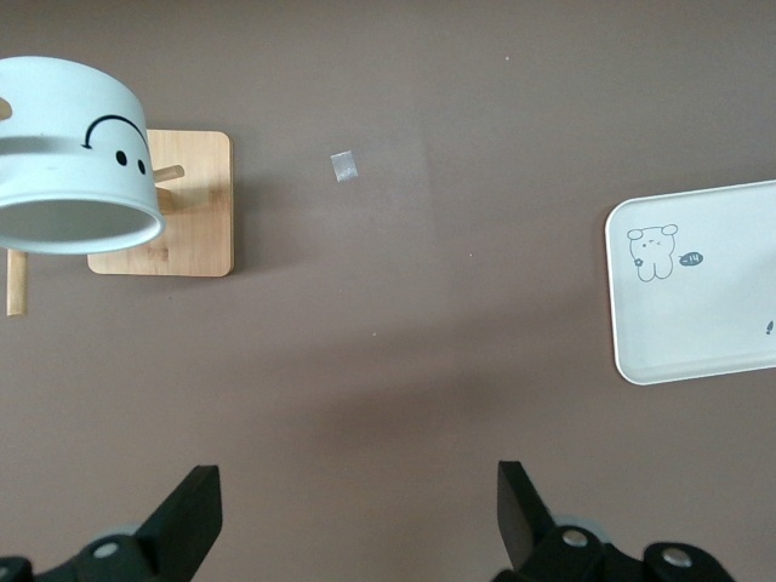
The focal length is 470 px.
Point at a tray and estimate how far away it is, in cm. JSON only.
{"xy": [691, 255], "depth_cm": 54.4}
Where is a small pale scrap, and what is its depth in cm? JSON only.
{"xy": [343, 163], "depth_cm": 52.7}
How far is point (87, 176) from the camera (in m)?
0.25
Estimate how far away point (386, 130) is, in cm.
52.4
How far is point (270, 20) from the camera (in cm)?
50.9
